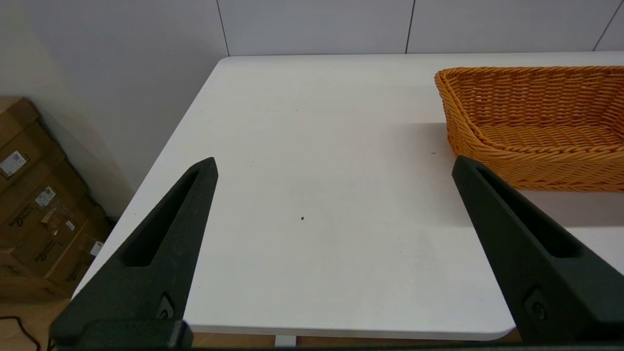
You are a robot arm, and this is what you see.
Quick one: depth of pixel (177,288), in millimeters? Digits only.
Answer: 81
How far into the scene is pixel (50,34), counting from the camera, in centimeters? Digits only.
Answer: 67.9
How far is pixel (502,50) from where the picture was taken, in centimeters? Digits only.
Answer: 68.7
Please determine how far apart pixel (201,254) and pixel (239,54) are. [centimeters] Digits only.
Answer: 51.5
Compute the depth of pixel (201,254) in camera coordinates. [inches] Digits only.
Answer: 13.1
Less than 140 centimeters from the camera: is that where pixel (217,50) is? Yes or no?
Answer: yes
